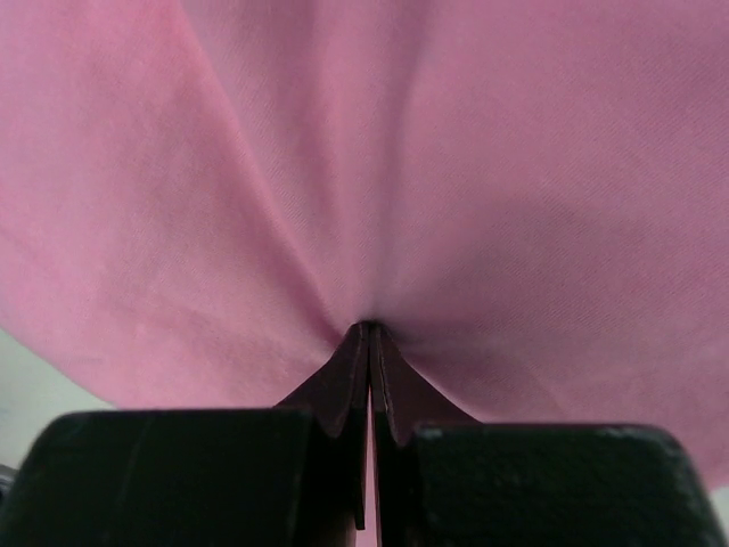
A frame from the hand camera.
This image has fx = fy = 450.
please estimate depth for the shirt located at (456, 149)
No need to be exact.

4 inches.

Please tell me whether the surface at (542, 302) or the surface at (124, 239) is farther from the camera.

The surface at (124, 239).

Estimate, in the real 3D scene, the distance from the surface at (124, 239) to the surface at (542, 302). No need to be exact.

5 inches.

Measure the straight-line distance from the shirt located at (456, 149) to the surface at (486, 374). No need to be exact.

3 inches.

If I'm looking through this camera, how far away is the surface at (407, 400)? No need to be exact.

3 inches.

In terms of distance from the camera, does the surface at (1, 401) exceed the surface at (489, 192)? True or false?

True.

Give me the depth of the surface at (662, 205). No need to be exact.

4 inches.

